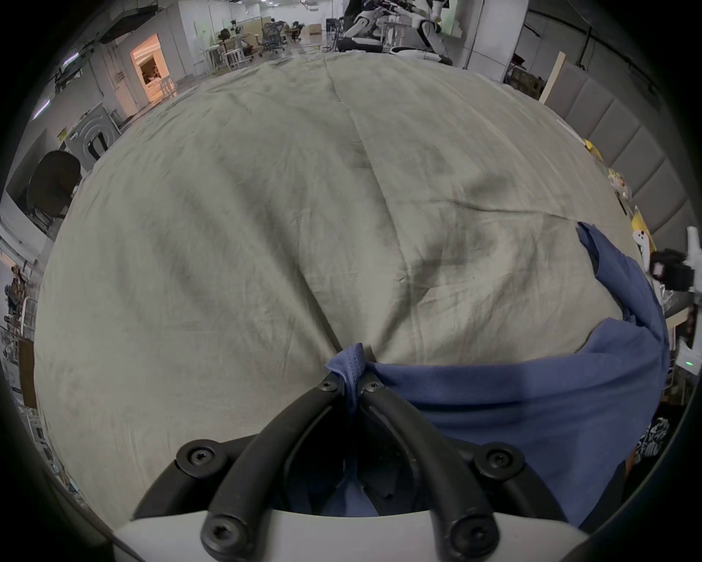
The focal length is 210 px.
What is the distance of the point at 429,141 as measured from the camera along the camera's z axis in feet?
0.532

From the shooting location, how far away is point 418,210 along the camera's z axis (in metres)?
0.128

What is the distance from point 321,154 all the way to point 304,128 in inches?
2.07

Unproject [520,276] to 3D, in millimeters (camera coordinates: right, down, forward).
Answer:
(124, -4, 120)

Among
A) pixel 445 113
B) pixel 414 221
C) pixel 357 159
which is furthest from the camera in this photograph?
pixel 445 113

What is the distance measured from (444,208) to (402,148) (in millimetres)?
72

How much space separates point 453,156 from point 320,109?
0.153 metres

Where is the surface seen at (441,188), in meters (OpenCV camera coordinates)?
(0.068, -0.070, 0.137)

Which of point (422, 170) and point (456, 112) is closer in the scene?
point (422, 170)

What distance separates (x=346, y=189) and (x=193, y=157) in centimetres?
18.4

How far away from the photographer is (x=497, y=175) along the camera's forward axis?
152 mm

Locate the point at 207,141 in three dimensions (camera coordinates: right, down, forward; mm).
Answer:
(-167, -164, 167)

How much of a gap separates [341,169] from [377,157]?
0.034 m

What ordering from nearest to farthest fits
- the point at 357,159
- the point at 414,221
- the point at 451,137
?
the point at 414,221 < the point at 357,159 < the point at 451,137

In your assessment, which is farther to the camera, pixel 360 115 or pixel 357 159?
pixel 360 115

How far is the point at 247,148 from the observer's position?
15.3 centimetres

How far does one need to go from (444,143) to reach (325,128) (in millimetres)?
117

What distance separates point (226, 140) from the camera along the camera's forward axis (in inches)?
6.40

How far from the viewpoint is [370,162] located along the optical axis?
14.4 cm

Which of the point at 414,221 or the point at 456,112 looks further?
the point at 456,112

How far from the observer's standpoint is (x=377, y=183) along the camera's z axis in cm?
13.6

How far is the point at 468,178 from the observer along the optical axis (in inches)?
5.71

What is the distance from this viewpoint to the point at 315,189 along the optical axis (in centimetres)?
13.2
